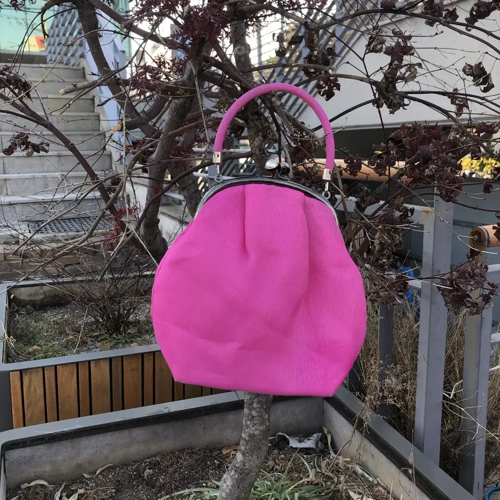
1. camera to the metal post at pixel column 432, row 330 distance pls
Tell me briefly.
The depth is 2.63 m.
2. Could you tell me the width of the metal post at pixel column 432, row 330? Tell me briefly.
Looks like 0.09 m.
3. Longest visible extent of the metal post at pixel column 432, row 330? Tell me briefly.
Around 0.94 m, longest side.
